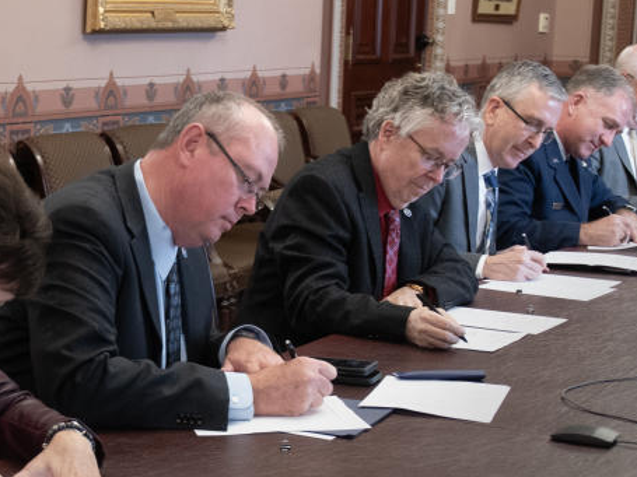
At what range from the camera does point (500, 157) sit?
3973 millimetres

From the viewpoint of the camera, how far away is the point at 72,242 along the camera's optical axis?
2329mm

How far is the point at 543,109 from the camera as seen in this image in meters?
3.83

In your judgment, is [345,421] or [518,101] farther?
[518,101]

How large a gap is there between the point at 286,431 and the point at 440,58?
6271 millimetres

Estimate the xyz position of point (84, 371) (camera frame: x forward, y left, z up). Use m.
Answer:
(2.20, 0.40, -0.23)

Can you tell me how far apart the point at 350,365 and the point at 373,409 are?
0.21 meters

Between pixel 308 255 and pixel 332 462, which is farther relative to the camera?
pixel 308 255

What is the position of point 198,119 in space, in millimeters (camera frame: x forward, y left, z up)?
(2461, 231, 229)

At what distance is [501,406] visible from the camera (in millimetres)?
2379

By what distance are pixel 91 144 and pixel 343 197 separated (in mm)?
2263

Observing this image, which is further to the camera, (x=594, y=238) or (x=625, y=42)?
(x=625, y=42)

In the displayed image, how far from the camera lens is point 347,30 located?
23.9 ft

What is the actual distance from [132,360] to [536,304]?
138 centimetres

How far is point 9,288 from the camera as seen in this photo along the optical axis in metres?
1.85

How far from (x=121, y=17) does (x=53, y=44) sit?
0.39m

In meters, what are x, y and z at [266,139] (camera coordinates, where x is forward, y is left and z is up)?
(2.49, 0.10, 0.19)

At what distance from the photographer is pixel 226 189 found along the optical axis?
2.45 meters

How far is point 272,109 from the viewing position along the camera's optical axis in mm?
6754

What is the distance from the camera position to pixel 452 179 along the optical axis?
3.82 meters

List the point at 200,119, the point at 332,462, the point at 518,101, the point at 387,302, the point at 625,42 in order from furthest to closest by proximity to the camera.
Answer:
the point at 625,42 > the point at 518,101 > the point at 387,302 > the point at 200,119 > the point at 332,462

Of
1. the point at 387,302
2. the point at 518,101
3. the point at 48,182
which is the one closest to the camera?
the point at 387,302

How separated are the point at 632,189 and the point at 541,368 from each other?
3.07 m
